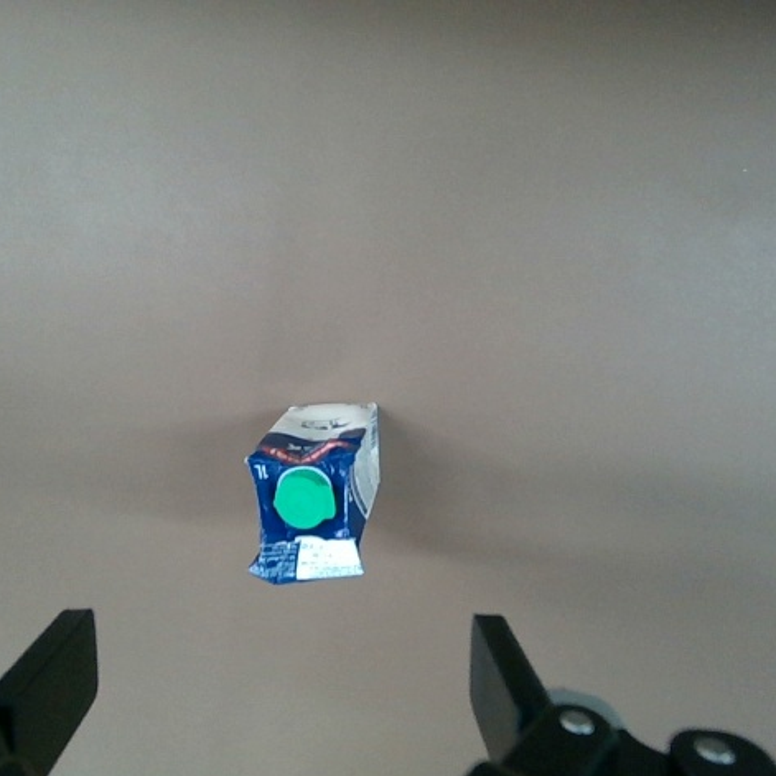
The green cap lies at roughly thirty-five centimetres from the camera.
